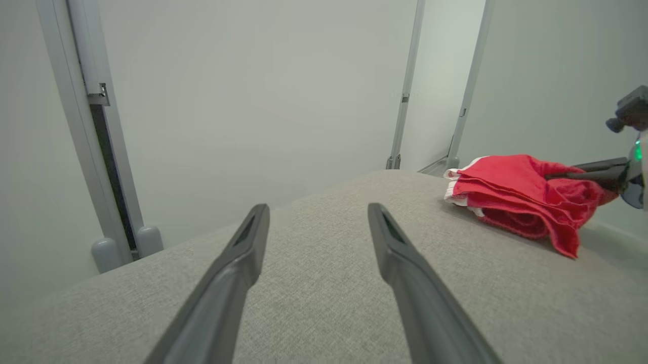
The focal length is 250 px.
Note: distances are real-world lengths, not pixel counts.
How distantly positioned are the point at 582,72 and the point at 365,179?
888 mm

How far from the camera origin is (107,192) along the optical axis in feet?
1.42

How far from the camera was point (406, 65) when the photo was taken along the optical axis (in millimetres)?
1007

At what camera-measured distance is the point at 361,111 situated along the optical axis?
89.0 centimetres

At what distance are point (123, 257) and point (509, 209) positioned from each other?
0.65m

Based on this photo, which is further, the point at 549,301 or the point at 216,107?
the point at 216,107

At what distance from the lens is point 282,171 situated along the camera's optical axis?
2.344 ft

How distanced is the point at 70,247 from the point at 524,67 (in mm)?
1363

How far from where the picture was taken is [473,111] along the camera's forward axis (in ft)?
3.37

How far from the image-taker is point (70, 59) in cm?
34.2

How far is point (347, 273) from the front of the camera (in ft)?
0.69

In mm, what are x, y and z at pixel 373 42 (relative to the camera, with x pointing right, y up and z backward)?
(161, 496, -818)

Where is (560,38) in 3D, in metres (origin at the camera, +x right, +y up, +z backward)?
(0.778, 0.511, -0.783)

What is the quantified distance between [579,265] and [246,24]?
0.66 metres

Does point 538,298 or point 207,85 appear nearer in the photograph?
point 538,298

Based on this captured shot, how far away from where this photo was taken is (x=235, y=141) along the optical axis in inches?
22.82

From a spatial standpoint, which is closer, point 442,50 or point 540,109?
point 540,109

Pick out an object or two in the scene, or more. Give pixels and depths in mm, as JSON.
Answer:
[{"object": "red garment", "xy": [506, 197], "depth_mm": 290}]
